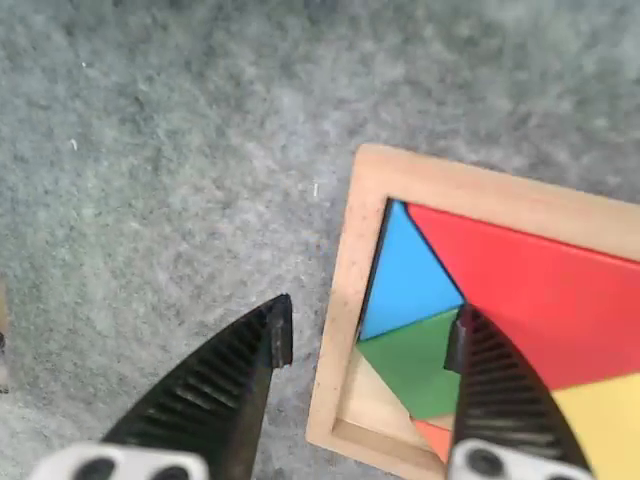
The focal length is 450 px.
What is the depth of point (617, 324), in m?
0.128
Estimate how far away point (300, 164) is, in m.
0.139
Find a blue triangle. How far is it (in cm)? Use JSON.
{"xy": [412, 289], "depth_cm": 14.1}
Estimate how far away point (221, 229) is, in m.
0.158
